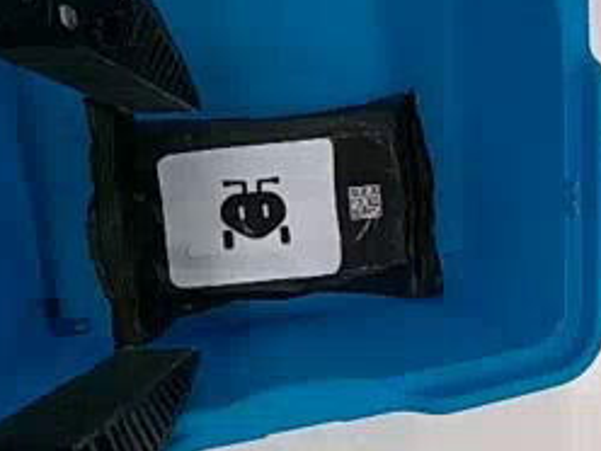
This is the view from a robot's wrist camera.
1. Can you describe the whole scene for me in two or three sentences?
A dark packet with a white rectangle on it lies inside a blue plastic container. The white area shows a black cartoon-like face or bug design, and a small square code is printed beside it. Two dark, ridged gripper fingers reach in from the left.
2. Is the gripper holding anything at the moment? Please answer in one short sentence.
It doesn't appear to have a firm grip on anything, as its fingers are spread wide apart.
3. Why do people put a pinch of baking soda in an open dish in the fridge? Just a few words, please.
To absorb odors
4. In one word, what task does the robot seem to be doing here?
Picking
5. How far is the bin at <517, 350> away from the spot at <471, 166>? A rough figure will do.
3 inches
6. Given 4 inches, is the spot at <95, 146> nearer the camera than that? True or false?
False
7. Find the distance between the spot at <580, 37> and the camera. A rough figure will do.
7 inches
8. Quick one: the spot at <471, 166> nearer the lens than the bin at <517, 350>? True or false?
False
